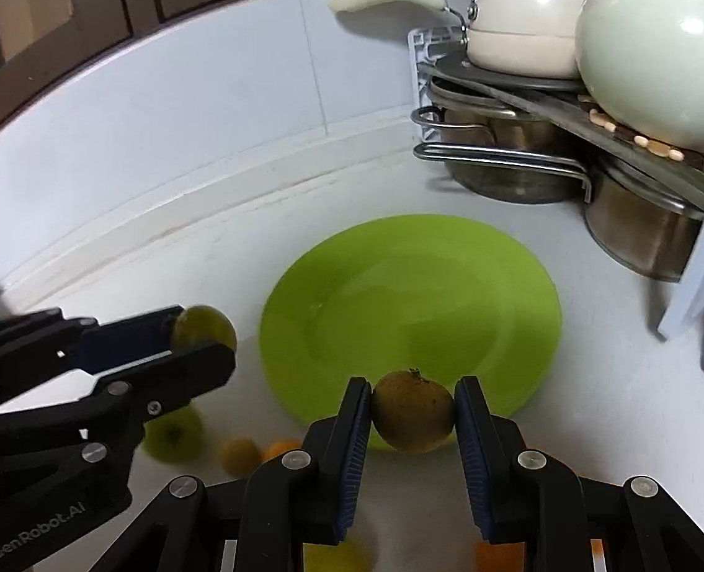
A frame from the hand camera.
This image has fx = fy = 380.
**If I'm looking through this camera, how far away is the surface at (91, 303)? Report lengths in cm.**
roughly 40.3 cm

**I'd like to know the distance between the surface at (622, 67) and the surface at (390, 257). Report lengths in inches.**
roughly 9.4 in

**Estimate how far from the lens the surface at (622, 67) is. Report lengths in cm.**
roughly 15.7 cm

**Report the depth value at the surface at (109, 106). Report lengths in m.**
roughly 0.359 m

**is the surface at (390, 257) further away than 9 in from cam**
yes

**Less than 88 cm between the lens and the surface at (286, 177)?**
yes

